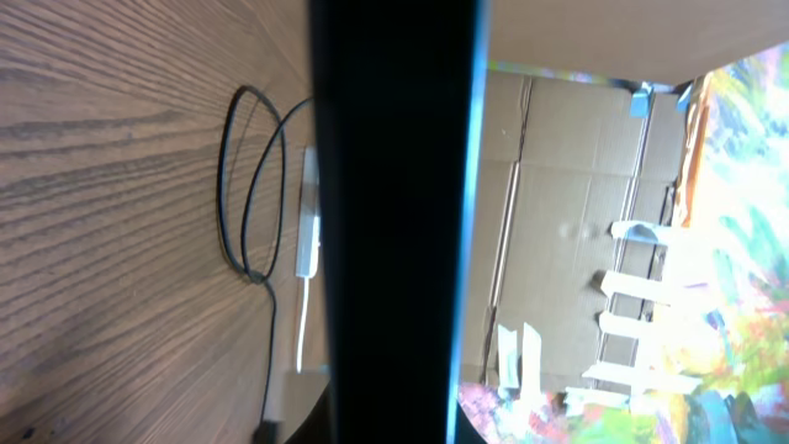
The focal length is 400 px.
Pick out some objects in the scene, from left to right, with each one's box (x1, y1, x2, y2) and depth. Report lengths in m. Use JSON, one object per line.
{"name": "white power strip", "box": [296, 147, 321, 279], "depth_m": 0.624}
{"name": "brown cardboard sheet", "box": [489, 0, 789, 85], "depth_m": 0.643}
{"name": "brown cardboard sheet", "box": [497, 79, 644, 391], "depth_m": 0.986}

